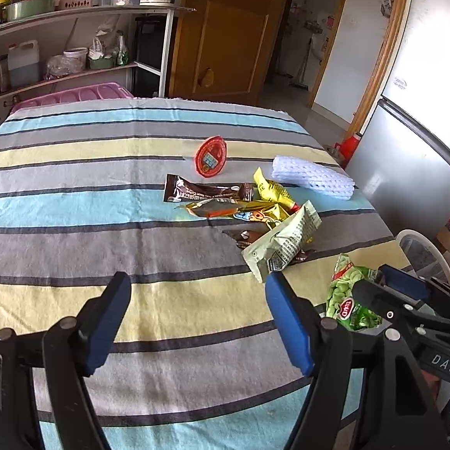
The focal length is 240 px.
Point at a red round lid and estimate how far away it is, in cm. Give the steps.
Position in the image: (210, 158)
Edge pixels: (199, 174), (223, 139)
Size in the image = sqrt((223 - 199)^2 + (174 - 139)^2) = 42 px
Actual size: about 4.7 cm
Distance from the camera = focal length * actual size / size in the image = 240 * 4.7 / 42 = 26.9 cm
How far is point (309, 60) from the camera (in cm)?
282.1
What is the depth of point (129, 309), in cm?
14.9
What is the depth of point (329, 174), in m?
0.258
